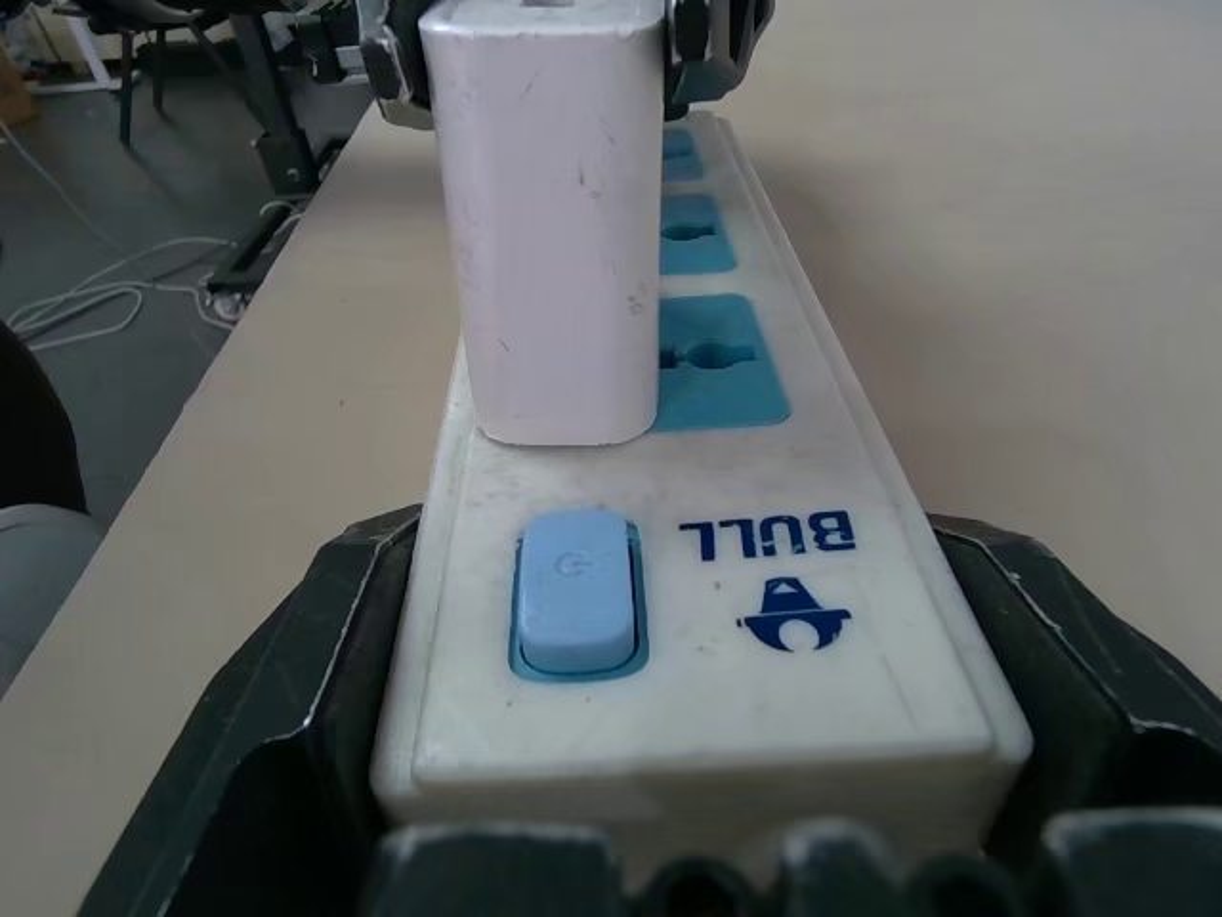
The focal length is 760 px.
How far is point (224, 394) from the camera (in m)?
0.171
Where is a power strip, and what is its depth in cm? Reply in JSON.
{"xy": [816, 677], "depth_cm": 6.5}
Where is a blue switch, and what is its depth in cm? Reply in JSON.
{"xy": [575, 616], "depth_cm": 6.7}
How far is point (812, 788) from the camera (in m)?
0.062
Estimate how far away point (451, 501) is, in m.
0.083
